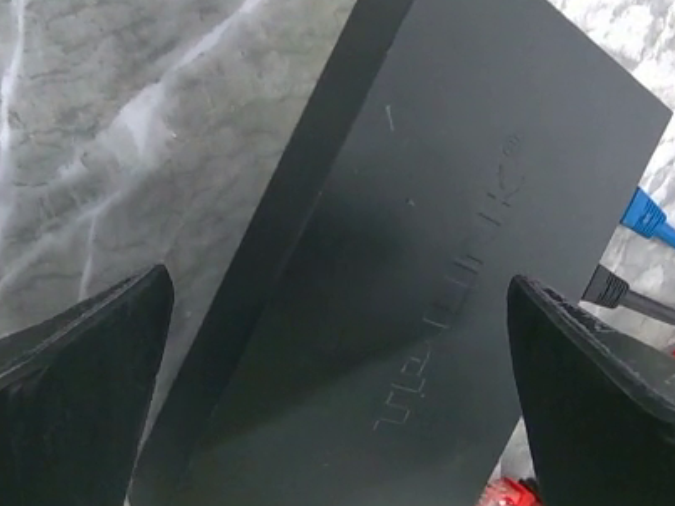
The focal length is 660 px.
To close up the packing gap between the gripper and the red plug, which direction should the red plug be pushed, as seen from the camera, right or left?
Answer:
Left.
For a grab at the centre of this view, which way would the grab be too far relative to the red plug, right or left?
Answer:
Left.
